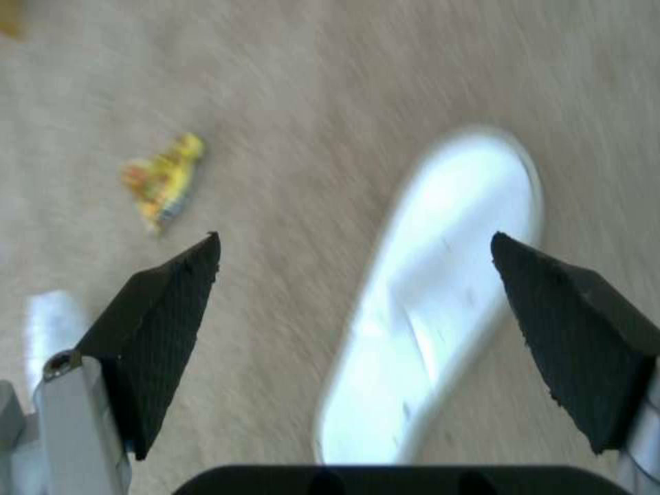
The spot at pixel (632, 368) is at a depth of 0.068m.
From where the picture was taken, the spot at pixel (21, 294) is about 0.477m away.
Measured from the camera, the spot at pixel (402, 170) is 0.289m away.
